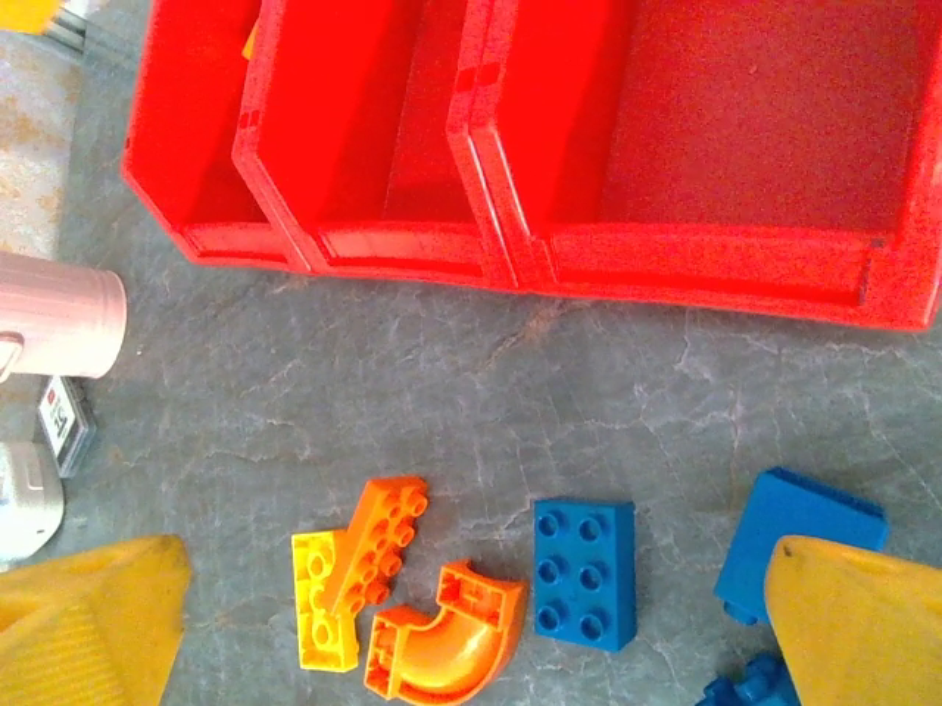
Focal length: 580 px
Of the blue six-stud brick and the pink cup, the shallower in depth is the blue six-stud brick.
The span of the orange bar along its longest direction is six centimetres.
